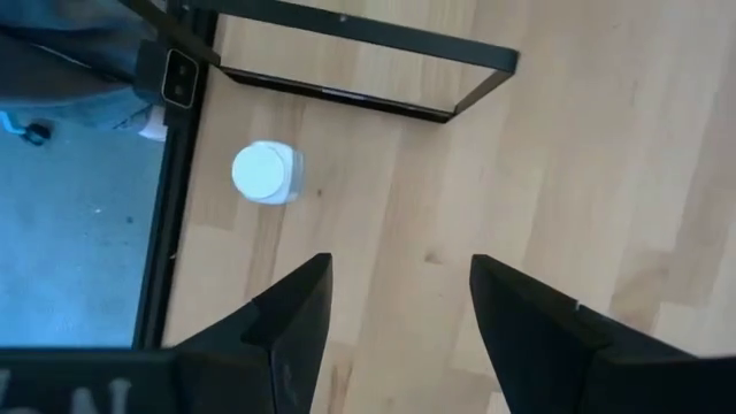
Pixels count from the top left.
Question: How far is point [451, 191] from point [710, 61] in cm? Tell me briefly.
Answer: My estimate is 27.1 cm.

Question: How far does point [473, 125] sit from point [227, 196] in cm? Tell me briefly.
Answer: I get 24.4 cm.

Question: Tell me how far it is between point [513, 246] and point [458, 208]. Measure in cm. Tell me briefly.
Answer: About 6.6 cm apart.

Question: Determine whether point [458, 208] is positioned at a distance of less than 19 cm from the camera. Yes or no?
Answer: no

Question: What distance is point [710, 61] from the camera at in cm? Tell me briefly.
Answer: Depth: 34.4 cm.

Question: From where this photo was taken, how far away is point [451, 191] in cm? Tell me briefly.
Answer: 35.5 cm.

